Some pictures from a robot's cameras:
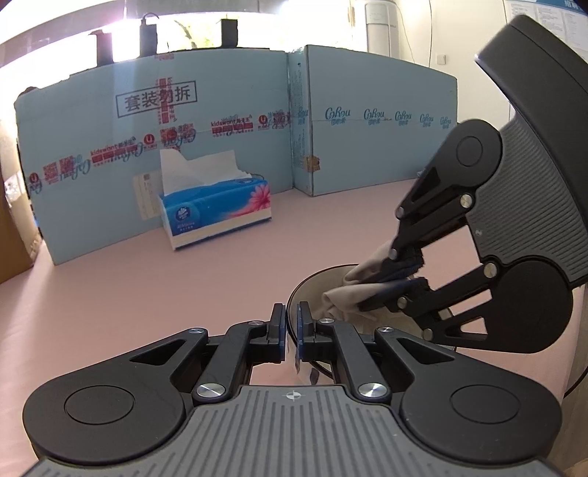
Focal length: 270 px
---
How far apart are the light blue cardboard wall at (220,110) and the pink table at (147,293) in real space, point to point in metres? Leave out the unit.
0.305

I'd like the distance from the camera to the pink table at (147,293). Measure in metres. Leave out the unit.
0.268

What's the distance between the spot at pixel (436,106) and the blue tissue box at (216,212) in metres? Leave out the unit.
0.571

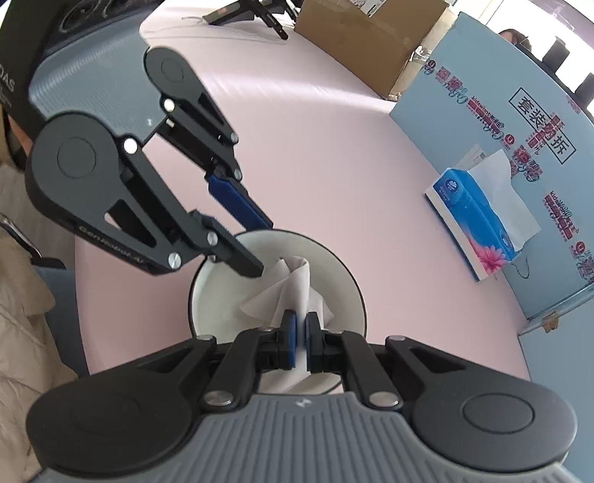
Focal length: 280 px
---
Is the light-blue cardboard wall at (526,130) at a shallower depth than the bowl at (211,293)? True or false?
False.

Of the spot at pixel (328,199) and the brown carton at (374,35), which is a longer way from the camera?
brown carton at (374,35)

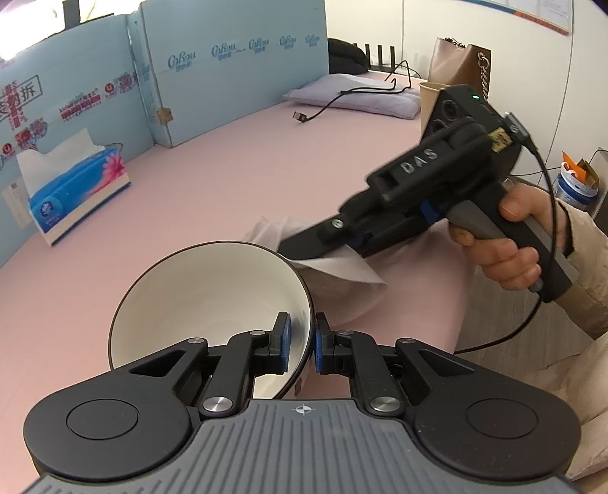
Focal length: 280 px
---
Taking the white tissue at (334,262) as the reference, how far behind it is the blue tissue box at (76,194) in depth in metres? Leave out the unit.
0.109

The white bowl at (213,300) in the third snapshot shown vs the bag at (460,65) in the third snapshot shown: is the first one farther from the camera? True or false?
False.

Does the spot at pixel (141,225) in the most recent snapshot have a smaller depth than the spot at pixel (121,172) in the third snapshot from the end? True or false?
True.

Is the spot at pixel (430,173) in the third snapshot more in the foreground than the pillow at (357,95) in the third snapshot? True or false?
True.

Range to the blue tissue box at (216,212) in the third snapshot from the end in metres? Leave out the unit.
0.353

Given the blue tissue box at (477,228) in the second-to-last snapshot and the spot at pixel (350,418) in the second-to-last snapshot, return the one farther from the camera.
blue tissue box at (477,228) in the second-to-last snapshot

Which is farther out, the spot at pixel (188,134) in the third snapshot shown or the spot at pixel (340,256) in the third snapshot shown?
spot at pixel (188,134) in the third snapshot shown

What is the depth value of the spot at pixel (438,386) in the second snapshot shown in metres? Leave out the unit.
0.053

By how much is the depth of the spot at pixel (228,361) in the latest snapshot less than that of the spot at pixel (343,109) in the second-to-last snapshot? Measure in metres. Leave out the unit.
0.356

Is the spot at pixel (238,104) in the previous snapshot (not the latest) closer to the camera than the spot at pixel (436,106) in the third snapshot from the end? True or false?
True.

